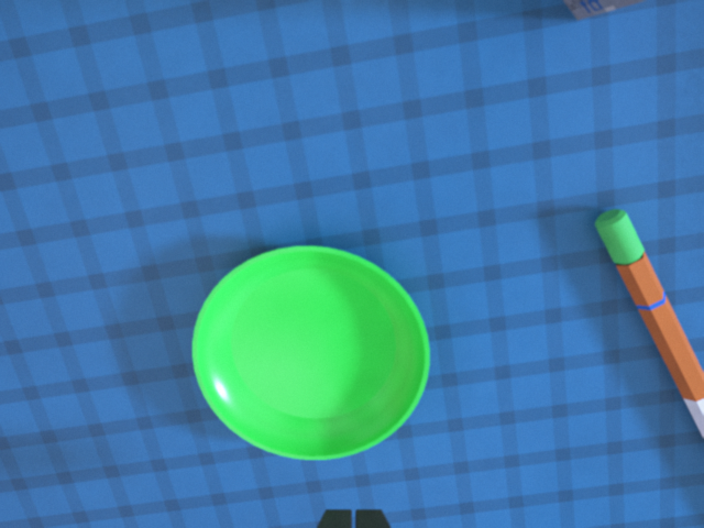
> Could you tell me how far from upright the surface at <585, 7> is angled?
Approx. 0°
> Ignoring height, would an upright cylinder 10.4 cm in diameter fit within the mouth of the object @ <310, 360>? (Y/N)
N
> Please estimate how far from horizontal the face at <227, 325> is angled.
Approx. 33°
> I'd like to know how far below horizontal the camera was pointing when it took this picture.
Approx. 72°
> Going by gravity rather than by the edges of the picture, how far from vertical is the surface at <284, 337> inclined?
Approx. 90°
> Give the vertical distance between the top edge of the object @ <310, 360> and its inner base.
Approx. 0.8 cm
